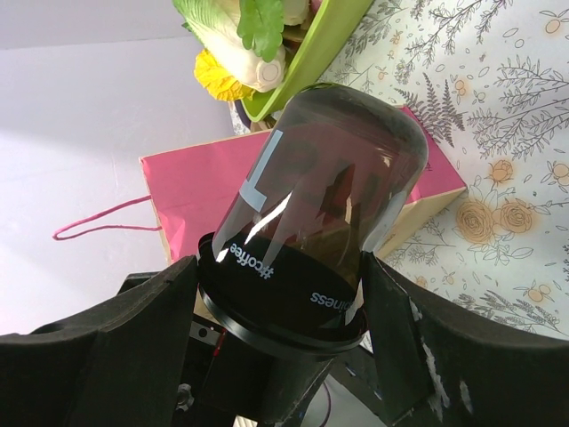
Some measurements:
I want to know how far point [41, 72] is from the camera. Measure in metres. Point [41, 72] sits about 0.84m away.
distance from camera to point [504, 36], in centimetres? 26cm.
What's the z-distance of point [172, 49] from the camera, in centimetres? It's 95cm away.
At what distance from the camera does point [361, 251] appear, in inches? 5in.
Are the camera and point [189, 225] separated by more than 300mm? No
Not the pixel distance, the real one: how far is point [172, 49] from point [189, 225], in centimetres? Estimated: 87cm.
